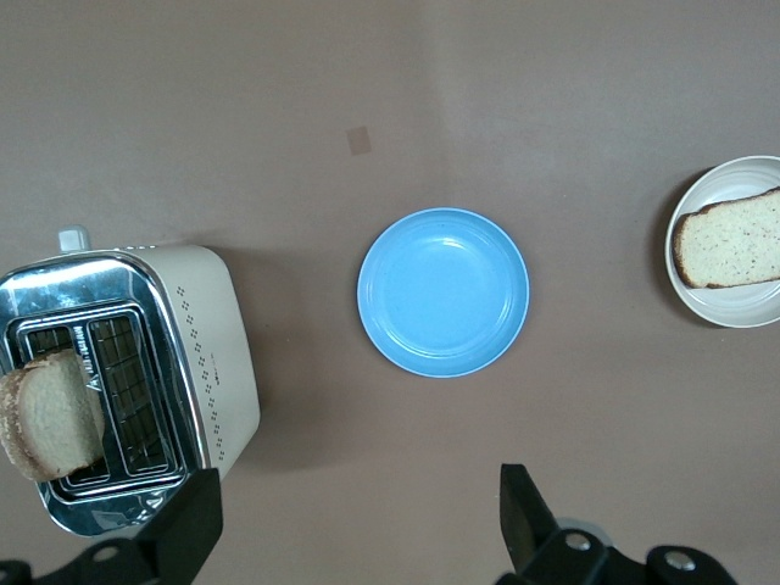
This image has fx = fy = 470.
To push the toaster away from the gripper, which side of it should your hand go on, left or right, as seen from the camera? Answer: right
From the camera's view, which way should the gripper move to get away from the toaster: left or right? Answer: right
